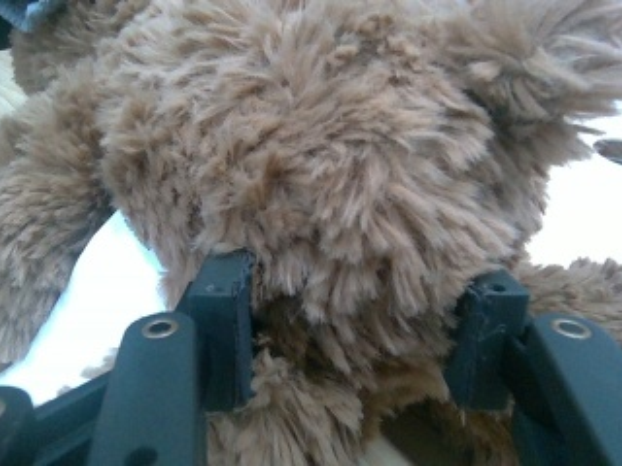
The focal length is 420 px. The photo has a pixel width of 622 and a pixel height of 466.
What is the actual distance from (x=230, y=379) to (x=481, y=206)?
55mm

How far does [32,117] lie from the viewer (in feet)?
0.395

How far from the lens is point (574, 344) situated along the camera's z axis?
0.207ft

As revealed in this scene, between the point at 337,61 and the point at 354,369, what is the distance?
2.38 inches

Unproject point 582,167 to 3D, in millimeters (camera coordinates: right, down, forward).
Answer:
(185, -44, 290)

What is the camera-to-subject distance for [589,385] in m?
0.055

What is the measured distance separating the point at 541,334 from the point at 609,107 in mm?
42

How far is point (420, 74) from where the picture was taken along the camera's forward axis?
0.077 m

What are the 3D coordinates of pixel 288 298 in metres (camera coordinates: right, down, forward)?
(-0.004, 0.013, 0.082)

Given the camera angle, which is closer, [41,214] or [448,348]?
[448,348]

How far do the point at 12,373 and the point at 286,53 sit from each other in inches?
4.24

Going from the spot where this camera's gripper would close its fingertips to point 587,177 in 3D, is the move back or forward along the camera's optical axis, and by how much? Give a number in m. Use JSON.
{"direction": "forward", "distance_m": 0.166}

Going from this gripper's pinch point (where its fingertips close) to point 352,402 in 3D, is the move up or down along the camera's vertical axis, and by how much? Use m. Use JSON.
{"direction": "down", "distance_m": 0.028}

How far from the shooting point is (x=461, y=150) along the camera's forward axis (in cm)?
7.5

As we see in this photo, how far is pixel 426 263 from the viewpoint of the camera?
0.075 meters

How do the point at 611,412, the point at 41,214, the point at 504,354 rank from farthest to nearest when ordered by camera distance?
the point at 41,214, the point at 504,354, the point at 611,412

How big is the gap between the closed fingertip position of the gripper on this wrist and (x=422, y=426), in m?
0.059

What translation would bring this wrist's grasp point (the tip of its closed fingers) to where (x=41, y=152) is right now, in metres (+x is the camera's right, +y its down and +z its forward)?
(-0.080, -0.029, 0.001)

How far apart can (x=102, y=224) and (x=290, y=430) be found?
7.2 centimetres

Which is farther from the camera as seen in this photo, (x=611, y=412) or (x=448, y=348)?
(x=448, y=348)

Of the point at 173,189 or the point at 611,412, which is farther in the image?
the point at 173,189

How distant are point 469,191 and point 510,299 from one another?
0.067 ft

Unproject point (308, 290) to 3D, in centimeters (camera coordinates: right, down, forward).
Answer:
(-0.1, 1.1, 7.9)

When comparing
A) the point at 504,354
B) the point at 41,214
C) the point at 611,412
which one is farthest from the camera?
the point at 41,214

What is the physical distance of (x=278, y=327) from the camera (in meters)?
0.084

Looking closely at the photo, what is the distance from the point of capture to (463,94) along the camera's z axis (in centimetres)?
7.7

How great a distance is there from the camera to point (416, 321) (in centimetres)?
7.9
